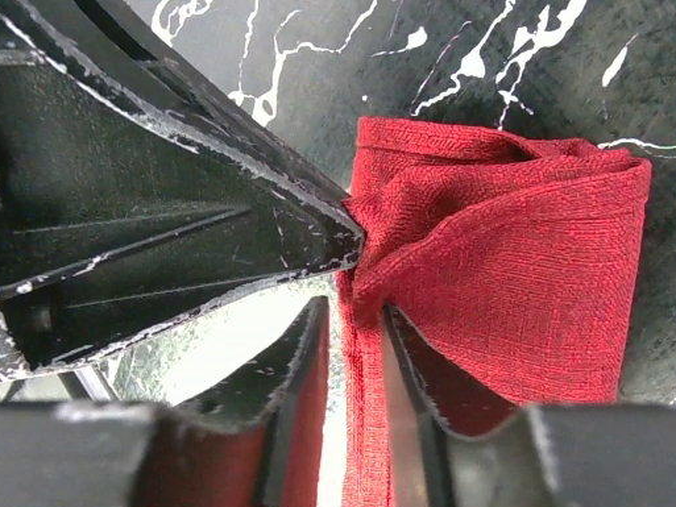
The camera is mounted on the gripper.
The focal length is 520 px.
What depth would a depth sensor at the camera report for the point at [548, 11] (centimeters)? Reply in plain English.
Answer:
That's 13.9 cm.
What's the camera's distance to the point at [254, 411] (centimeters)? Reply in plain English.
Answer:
Depth: 7.5 cm.
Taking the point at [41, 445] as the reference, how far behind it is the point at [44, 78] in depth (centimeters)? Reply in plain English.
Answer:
About 4.3 cm further away.
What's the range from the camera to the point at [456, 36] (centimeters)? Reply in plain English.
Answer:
The point at [456, 36] sits about 15.5 cm away.
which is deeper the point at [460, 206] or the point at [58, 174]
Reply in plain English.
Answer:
The point at [460, 206], it's more distant.
